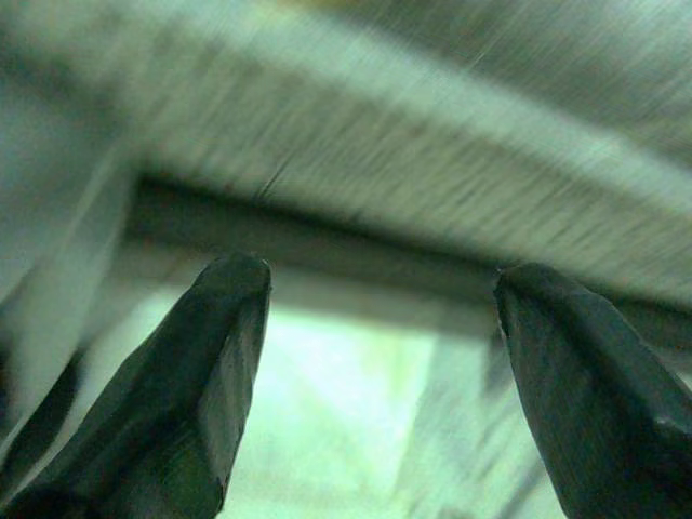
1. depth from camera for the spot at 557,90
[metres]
roughly 0.174 m
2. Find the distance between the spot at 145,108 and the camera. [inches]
roughly 8.1 in
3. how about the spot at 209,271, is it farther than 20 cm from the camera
no
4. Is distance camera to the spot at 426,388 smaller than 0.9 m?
yes
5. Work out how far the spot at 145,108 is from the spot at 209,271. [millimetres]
roughly 159 mm
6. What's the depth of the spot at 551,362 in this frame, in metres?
roughly 0.074 m
